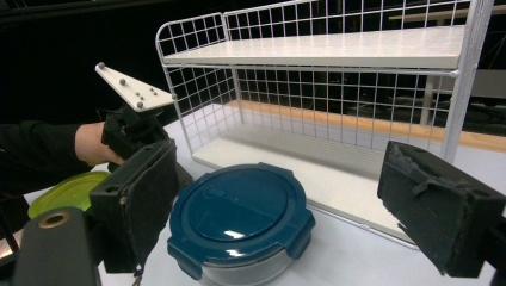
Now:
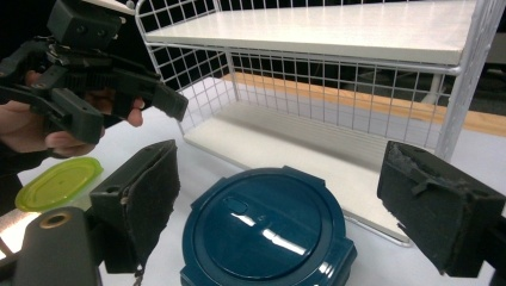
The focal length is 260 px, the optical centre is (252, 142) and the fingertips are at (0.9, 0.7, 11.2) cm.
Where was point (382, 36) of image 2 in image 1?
[381, 51]
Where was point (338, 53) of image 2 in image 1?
[341, 63]
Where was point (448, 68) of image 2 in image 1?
[447, 72]
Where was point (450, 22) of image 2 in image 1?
[442, 40]
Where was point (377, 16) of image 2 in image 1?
[376, 38]
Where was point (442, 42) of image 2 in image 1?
[438, 52]
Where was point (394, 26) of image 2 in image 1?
[392, 44]
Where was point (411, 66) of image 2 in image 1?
[410, 71]
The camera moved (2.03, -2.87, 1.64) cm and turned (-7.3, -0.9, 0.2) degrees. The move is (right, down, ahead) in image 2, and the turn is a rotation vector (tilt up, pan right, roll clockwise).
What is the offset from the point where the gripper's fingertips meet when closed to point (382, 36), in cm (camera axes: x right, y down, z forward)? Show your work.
Same point in image 1: (381, 51)
Lens distortion: small
Corrected for the turn = (381, 51) rotated by (7.3, 0.9, -0.2) degrees = (393, 10)
Parallax in y = 10 - 36 = -26 px
Pixels from centre = 10 - 142 = -132 px
Depth = (focal length × move down - pixels from centre × move ahead) / parallax = (260 × (-2.87) - (-132) × 1.64) / (-26) = (-746.2 - (-216.48)) / (-26) = -529.72 / (-26) = 20.4 cm
Right of the camera = (x - centre x) × depth / focal length = (382 - 252) × 20.4 / 260 = 10.2 cm
Down from the camera = (y - centre y) × depth / focal length = (36 - 142) × 20.4 / 260 = -8.3 cm
From the fingertips = (right, down, depth) - fingertips = (10.2, -8.3, 20.4) - (0.9, 0.7, 11.2) = (9.3, -9.0, 9.2) cm
Between the fingers? no
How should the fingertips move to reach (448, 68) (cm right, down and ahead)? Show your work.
Same point in image 1: (447, 72)
Lens distortion: small
Corrected for the turn = (447, 72) rotated by (7.3, 0.9, -0.2) degrees = (462, 33)
Parallax in y = 33 - 68 = -35 px
Pixels from centre = 33 - 142 = -109 px
Depth = (focal length × move down - pixels from centre × move ahead) / parallax = (260 × (-2.87) - (-109) × 1.64) / (-35) = (-746.2 - (-178.76)) / (-35) = -567.44 / (-35) = 16.2 cm
Right of the camera = (x - centre x) × depth / focal length = (448 - 252) × 16.2 / 260 = 12.2 cm
Down from the camera = (y - centre y) × depth / focal length = (68 - 142) × 16.2 / 260 = -4.6 cm
From the fingertips = (right, down, depth) - fingertips = (12.2, -4.6, 16.2) - (0.9, 0.7, 11.2) = (11.3, -5.3, 5.0) cm
Between the fingers? no
